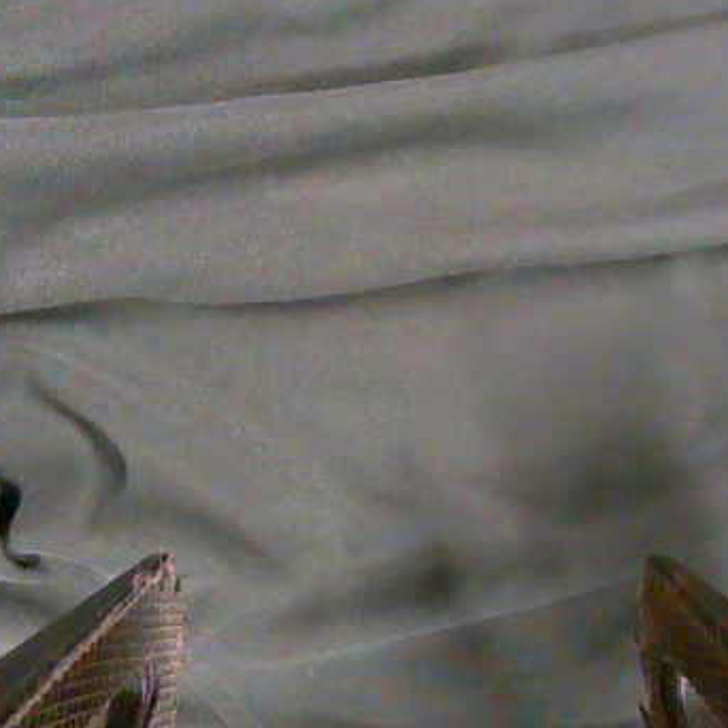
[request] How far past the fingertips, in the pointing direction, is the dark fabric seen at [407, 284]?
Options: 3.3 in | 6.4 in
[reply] 6.4 in
